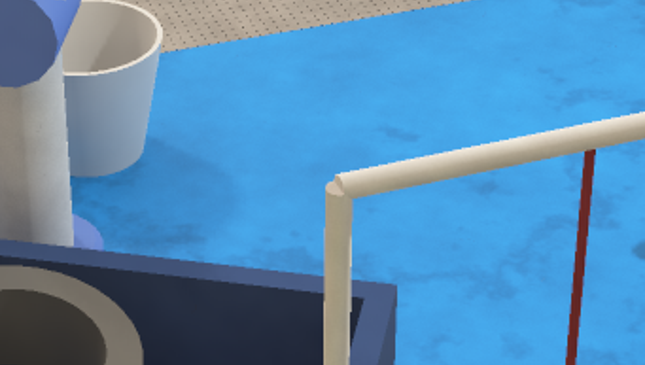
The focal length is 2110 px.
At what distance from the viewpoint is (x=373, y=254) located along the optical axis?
116.0 centimetres

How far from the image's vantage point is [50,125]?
1048mm

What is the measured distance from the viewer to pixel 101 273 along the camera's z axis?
1.018 meters

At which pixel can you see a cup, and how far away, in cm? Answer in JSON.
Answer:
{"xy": [108, 95], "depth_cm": 118.3}

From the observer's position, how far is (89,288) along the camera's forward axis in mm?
980

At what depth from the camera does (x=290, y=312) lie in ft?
3.316

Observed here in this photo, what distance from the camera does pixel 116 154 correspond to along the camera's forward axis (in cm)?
121.6
